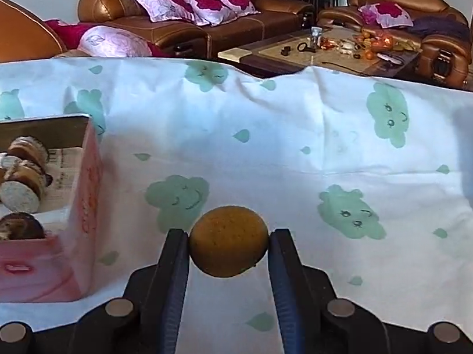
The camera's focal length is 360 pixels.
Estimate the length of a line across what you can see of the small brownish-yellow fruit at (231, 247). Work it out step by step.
Real span ≈ 2.4 cm
Edges: (211, 210), (244, 270)
Span in the image = sqrt((244 - 211)^2 + (270 - 210)^2) = 68 px
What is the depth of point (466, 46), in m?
2.655
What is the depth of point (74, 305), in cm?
17.5
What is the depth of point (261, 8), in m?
3.285
